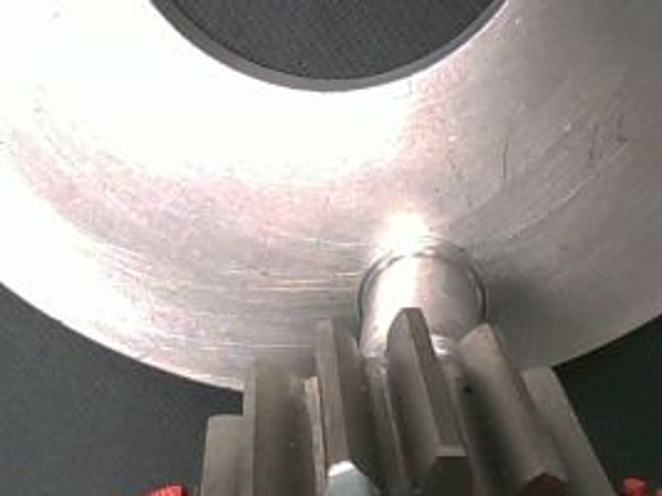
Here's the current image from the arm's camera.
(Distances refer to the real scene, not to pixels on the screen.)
pixel 504,95 to pixel 278,174 dist - 3 centimetres
est. distance pixel 487,465 to pixel 221,231 - 6 centimetres
measured depth of pixel 278,174 - 13 centimetres
depth separation pixel 392,430 to pixel 504,95 - 4 centimetres
range to pixel 564,450 - 9 centimetres
pixel 221,231 depth (from camera) - 13 centimetres
dist pixel 469,412 to pixel 564,450 - 1 centimetre
